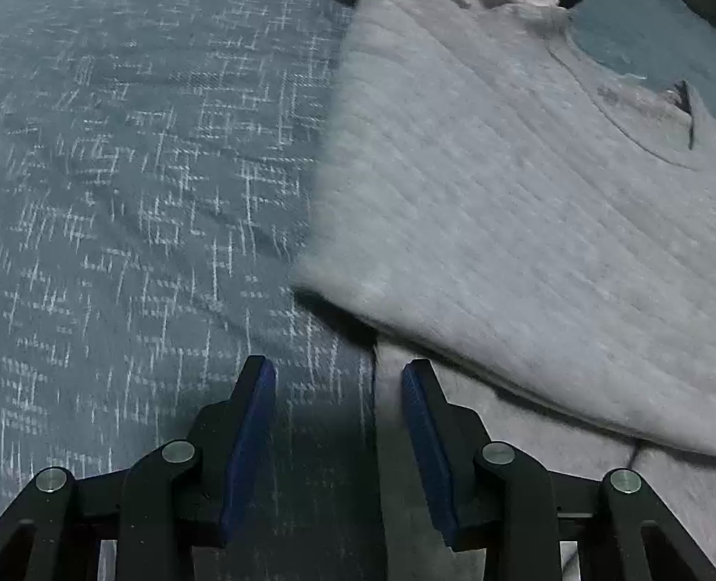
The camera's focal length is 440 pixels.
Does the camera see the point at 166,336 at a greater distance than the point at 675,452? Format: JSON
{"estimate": false}

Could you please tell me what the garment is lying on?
On a patterned fabric surface

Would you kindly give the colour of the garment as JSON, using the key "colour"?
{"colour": "grey"}

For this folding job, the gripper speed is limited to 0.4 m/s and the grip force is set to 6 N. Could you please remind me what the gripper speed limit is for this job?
The gripper speed limit is 0.4 m/s.

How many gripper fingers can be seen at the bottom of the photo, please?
Two fingers

